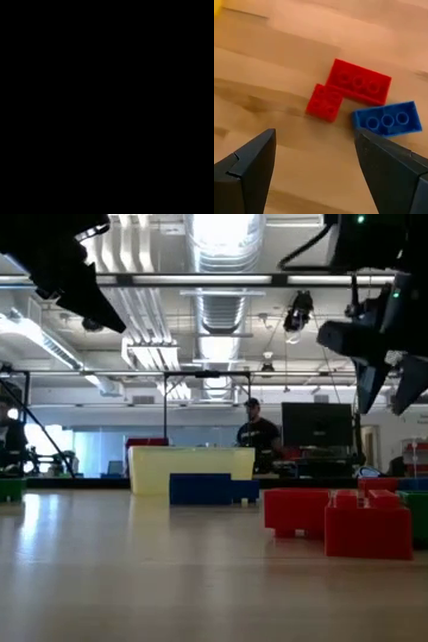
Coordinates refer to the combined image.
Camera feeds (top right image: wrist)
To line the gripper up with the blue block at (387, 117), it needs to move 7.9 cm to the right.
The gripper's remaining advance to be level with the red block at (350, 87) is 11.3 cm.
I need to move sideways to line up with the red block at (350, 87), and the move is 4.3 cm to the right.
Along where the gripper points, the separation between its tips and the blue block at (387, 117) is 8.8 cm.
